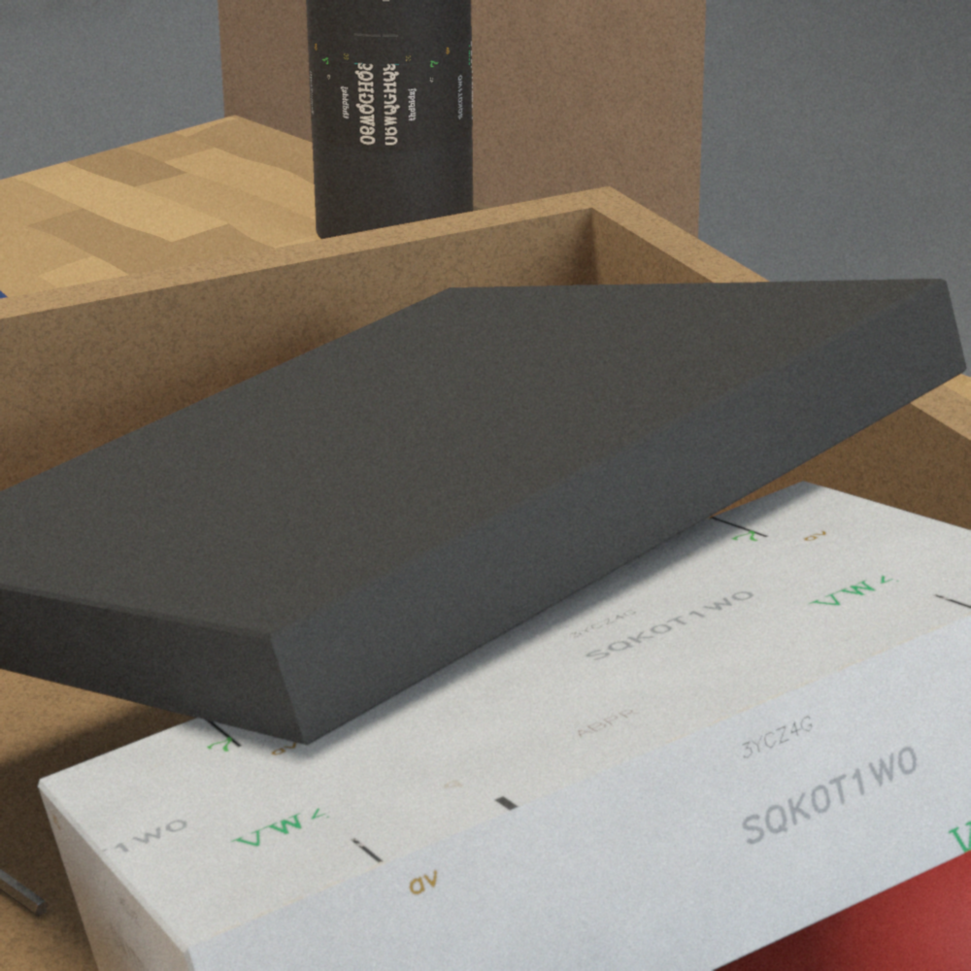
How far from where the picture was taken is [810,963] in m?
0.43

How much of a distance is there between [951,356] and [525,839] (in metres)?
0.19

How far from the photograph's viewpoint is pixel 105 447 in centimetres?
59.6

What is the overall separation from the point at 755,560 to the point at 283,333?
258 mm

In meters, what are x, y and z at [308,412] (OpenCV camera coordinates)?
(-0.042, -0.017, 0.571)

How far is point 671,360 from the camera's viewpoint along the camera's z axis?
522mm

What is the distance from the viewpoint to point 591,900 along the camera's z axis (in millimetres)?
388

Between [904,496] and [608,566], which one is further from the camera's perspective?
[904,496]

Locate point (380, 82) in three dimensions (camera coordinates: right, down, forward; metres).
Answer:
(-0.038, -0.144, 0.864)

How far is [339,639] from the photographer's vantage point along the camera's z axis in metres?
0.43

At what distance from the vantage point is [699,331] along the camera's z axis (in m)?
0.54

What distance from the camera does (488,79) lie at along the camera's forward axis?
6.855 ft

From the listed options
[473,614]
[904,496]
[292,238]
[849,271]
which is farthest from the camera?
[849,271]

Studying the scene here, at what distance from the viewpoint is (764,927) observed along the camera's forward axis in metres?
0.40

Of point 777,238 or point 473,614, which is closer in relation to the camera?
point 473,614

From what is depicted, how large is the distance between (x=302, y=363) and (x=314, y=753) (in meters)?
0.21

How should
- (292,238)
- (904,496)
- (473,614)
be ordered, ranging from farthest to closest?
1. (292,238)
2. (904,496)
3. (473,614)

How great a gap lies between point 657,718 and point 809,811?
30mm

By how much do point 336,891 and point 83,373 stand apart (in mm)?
322

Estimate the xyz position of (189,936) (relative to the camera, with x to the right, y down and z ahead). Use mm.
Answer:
(-45, 68, 365)

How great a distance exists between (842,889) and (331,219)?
532 millimetres

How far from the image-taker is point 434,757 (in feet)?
1.34

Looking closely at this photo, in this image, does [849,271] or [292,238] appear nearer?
[292,238]
